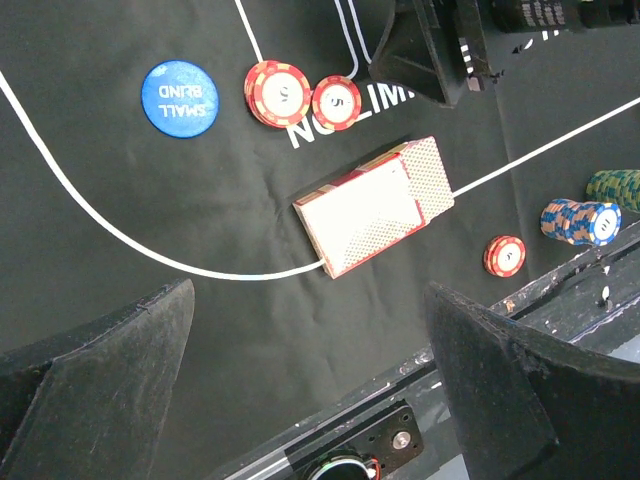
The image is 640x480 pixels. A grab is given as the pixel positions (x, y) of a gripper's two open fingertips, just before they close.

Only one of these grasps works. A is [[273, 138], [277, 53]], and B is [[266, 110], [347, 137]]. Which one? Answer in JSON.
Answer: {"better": "A", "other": "finger_hits_object"}

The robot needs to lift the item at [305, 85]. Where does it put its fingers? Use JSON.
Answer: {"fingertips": [[253, 48], [293, 139]]}

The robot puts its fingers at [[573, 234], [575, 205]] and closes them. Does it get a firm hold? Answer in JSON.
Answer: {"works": false, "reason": "too_narrow"}

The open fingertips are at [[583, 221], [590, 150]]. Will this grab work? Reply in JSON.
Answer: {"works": false, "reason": "finger_hits_object"}

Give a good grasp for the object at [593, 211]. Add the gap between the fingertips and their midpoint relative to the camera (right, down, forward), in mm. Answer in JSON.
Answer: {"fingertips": [[563, 252], [583, 188]], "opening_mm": 64, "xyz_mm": [255, -22, 379]}

